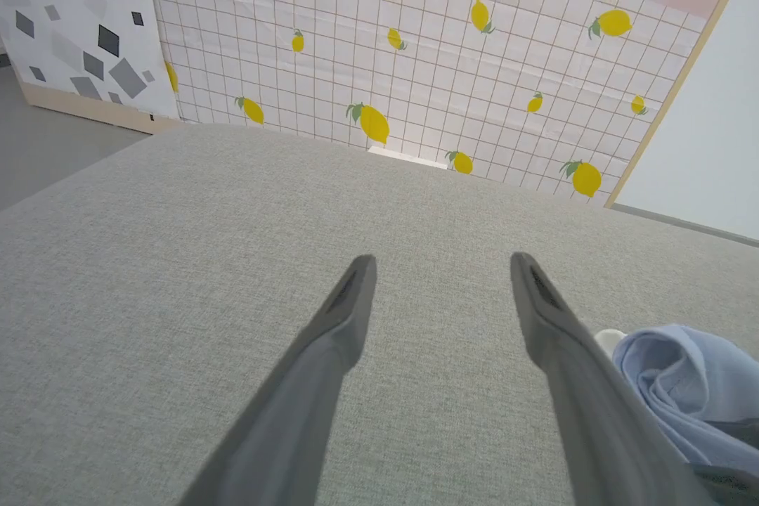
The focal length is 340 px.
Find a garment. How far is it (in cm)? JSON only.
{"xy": [693, 372], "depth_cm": 19.7}
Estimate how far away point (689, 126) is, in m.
0.960
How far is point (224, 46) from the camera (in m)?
0.822
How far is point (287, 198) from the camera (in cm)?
30.7
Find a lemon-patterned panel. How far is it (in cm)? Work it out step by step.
Position in the image: (405, 71)
Edge pixels: (177, 102), (669, 102)
Span in the image = 669 - 177 = 492 px
True span ~ 126.8 cm
Distance from the camera = focal length * true span / span in the image = 340 * 126.8 / 492 = 87.6 cm
